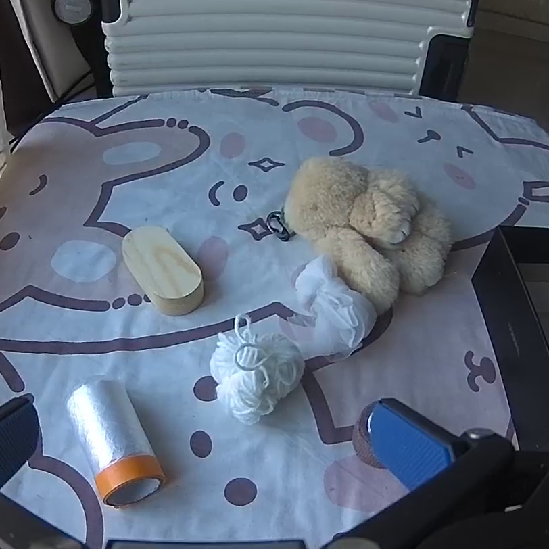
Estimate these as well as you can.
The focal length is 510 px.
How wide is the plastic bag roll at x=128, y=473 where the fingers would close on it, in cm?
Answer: 4.1 cm, roughly.
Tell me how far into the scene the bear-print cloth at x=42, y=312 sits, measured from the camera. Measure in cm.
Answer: Approximately 43.0 cm.
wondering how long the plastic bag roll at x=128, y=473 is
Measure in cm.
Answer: It's about 8.6 cm long.
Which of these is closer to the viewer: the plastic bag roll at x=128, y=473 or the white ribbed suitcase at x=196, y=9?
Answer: That's the plastic bag roll.
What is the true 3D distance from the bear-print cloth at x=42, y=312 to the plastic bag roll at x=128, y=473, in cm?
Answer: roughly 19.0 cm
